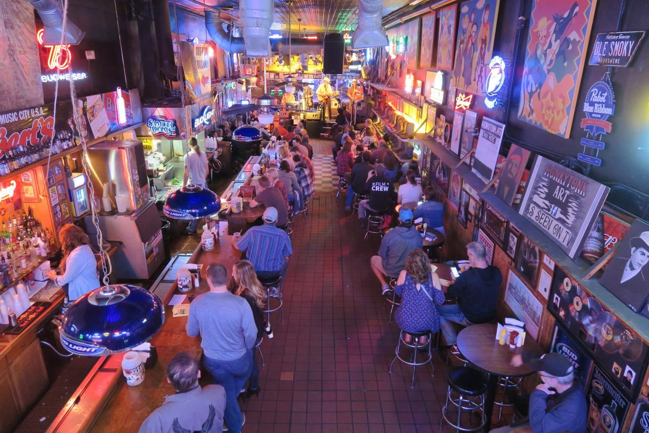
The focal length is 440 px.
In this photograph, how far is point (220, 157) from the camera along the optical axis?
13031 millimetres

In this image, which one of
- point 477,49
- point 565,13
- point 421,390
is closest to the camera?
point 565,13

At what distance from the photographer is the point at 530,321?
170 inches

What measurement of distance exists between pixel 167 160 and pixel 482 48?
807cm

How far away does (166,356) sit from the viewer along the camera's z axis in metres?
3.89

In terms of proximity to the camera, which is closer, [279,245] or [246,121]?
[279,245]

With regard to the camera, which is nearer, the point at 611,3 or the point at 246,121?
the point at 611,3

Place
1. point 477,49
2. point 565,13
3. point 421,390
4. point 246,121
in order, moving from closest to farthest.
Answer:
1. point 565,13
2. point 421,390
3. point 477,49
4. point 246,121

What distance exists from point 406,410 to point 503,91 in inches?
145

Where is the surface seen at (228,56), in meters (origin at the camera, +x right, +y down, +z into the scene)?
(-3.18, -5.30, 14.57)

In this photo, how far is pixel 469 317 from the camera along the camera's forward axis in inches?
189

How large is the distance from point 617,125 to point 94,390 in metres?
4.35

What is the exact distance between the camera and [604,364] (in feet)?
10.4

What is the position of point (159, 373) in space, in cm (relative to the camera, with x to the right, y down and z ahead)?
(-138, 131, 367)

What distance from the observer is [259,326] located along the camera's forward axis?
4270mm

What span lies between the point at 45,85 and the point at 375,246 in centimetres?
581

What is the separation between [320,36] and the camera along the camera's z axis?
21609 millimetres

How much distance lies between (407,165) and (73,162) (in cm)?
637

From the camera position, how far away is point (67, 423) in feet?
10.0

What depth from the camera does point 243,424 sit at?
436 centimetres

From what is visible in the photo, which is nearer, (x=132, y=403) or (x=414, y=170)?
(x=132, y=403)

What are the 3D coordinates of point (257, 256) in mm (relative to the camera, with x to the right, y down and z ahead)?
(-842, 505, 5551)

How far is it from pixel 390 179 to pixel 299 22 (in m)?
8.55
